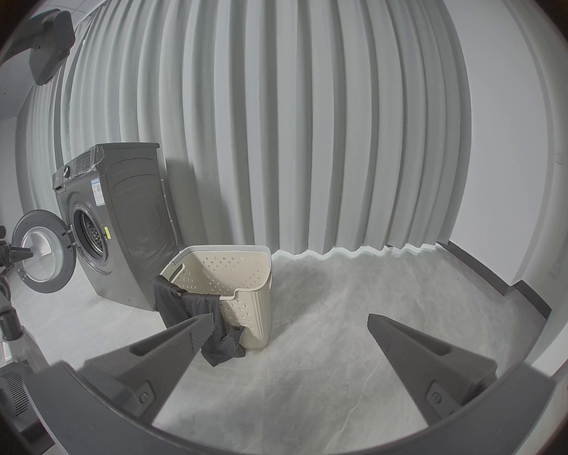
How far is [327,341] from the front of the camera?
593 mm

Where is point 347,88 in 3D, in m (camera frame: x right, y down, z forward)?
(0.379, -0.841, 0.792)

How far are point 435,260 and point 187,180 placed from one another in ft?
6.431

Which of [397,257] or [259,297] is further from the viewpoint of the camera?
[397,257]

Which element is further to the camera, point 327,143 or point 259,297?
point 327,143

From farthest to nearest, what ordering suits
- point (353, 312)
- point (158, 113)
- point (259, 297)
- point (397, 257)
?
point (397, 257) → point (158, 113) → point (353, 312) → point (259, 297)

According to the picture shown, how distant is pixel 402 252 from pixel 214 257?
1372 mm

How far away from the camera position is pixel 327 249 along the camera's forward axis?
118.9 cm

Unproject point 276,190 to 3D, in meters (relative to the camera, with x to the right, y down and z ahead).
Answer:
(-0.047, -0.235, 1.057)

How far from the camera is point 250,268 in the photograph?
0.689 meters

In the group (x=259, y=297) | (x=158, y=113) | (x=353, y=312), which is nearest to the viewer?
(x=259, y=297)

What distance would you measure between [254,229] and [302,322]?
0.694 metres

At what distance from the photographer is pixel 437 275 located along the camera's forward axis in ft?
2.873

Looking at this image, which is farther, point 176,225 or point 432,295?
point 176,225

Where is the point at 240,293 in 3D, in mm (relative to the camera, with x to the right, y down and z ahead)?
(-122, 183, 440)

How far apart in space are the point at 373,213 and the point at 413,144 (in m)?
0.563

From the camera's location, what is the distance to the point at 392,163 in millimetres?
936

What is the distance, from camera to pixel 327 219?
3.517 feet

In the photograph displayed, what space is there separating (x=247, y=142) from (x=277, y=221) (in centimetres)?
54.5

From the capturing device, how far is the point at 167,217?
866mm

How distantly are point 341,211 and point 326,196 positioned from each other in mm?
187

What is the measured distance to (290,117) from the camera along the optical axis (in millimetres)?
851

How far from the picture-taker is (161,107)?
0.761m
